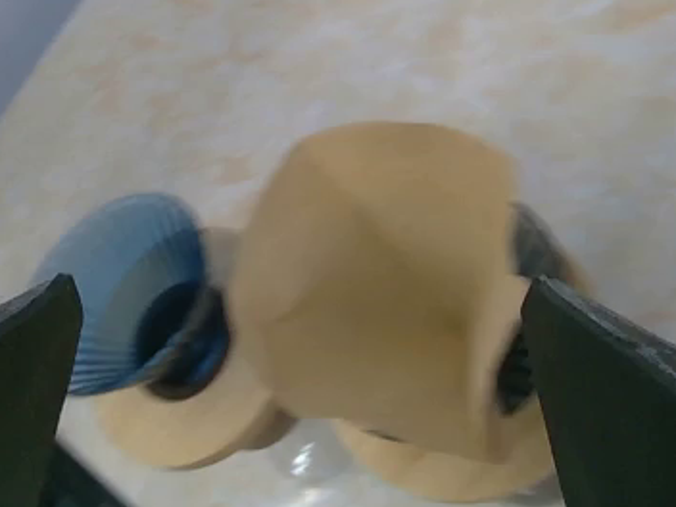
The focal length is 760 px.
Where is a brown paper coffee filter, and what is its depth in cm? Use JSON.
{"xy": [373, 254], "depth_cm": 27.6}
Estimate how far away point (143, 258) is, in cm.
36.5
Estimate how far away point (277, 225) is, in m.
0.264
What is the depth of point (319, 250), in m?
0.268
